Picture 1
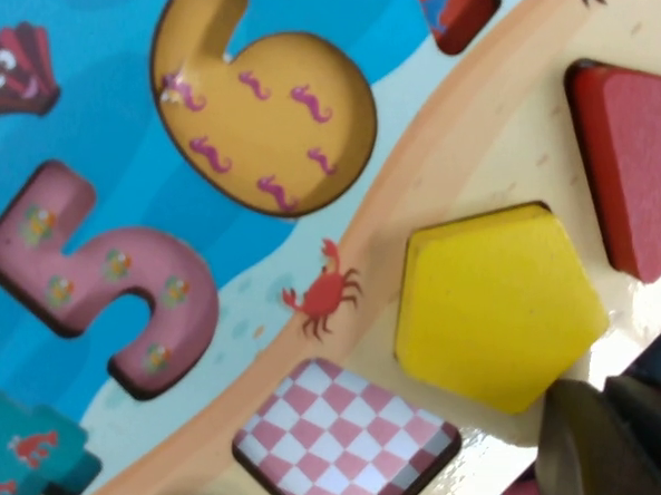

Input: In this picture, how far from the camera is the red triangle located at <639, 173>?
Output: 10.8 cm.
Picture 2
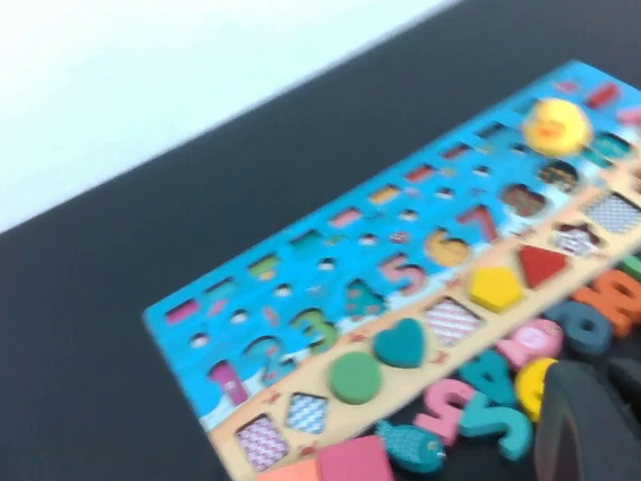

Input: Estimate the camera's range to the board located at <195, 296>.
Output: 52.8 cm.
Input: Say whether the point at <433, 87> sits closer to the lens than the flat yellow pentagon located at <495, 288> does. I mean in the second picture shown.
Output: No.
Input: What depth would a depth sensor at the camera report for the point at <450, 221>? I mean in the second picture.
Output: 53.4 cm.
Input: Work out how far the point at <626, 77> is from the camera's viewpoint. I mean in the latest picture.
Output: 62.8 cm.
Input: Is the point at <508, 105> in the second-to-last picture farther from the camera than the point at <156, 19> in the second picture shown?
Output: No.
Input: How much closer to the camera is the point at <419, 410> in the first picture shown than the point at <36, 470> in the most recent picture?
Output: 32.3 cm.
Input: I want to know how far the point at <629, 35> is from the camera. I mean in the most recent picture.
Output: 67.2 cm.
